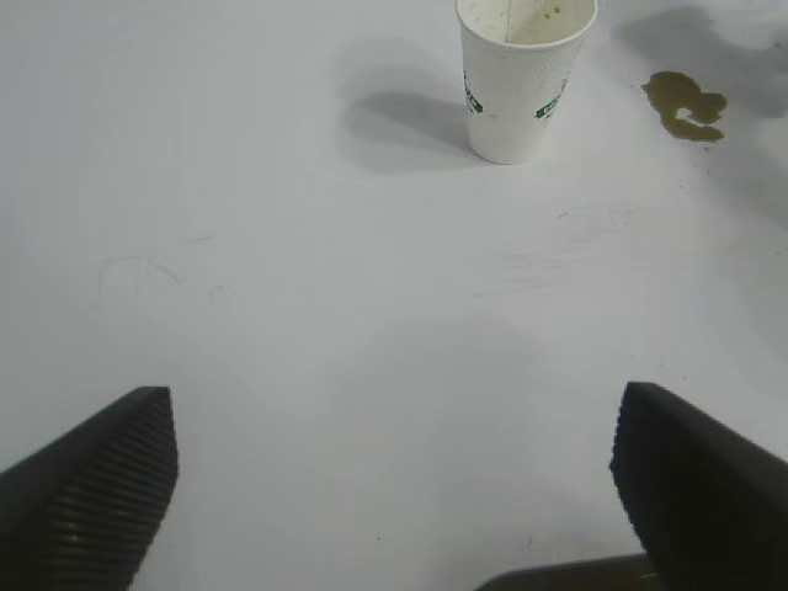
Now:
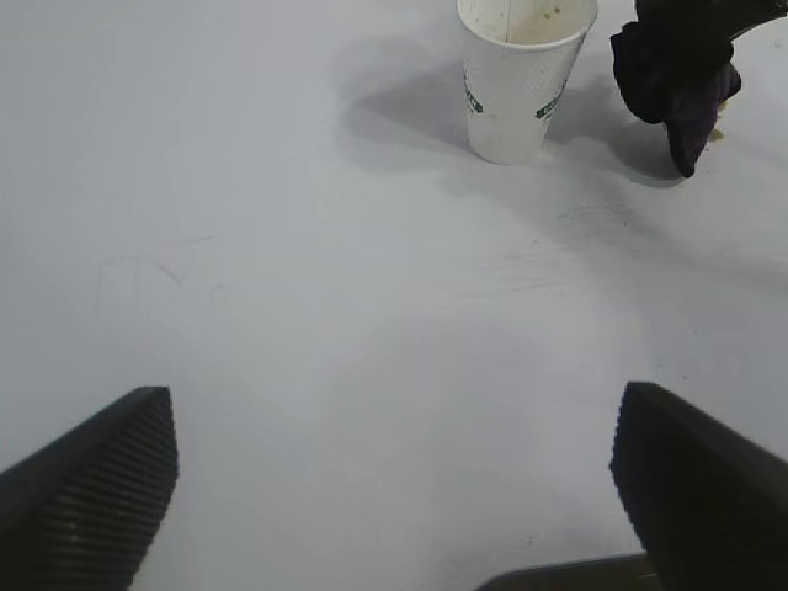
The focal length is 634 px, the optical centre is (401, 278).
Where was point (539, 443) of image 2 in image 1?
[540, 443]
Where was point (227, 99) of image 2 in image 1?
[227, 99]
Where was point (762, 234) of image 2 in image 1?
[764, 234]
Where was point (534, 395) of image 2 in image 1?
[535, 395]
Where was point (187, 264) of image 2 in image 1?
[188, 264]
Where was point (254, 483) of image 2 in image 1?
[254, 483]
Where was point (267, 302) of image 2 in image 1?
[268, 302]
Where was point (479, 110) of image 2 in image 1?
[479, 109]
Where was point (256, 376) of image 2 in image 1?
[257, 376]
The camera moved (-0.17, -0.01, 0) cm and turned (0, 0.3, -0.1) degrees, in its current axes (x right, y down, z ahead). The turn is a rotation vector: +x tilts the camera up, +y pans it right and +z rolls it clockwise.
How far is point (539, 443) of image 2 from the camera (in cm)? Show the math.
Match in image 1: (540, 443)
Lens distortion: small
Without the rotation = (540, 443) rotated by (0, -0.3, 0.1) degrees = (536, 443)
Disparity in x = 536 - 539 = -3 px, too small to triangulate
Depth ≈ 37.2 cm
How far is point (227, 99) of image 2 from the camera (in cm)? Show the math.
Match in image 1: (227, 99)
Lens distortion: small
Without the rotation = (227, 99) rotated by (0, -0.3, 0.1) degrees = (224, 98)
Disparity in x = 224 - 227 = -3 px, too small to triangulate
Depth ≈ 52.7 cm
